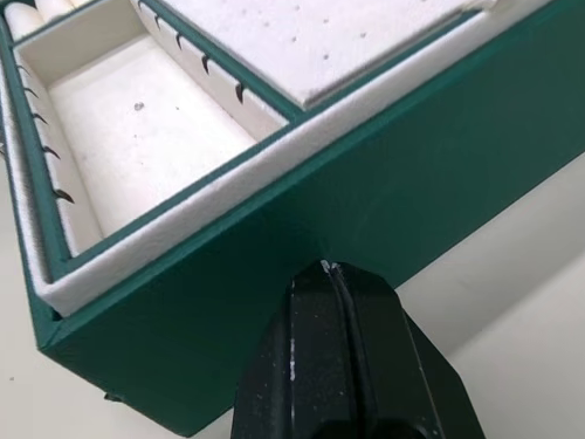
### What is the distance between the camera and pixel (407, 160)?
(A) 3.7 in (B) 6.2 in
(A) 3.7 in

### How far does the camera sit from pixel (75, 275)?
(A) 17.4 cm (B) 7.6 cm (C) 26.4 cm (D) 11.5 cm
(B) 7.6 cm

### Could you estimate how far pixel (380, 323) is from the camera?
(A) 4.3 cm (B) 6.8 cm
(B) 6.8 cm

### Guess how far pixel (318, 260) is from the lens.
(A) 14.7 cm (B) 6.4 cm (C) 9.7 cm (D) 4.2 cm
(C) 9.7 cm

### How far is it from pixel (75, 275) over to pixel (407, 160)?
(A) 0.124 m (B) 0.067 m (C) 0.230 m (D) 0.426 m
(B) 0.067 m

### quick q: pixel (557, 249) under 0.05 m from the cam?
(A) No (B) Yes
(A) No

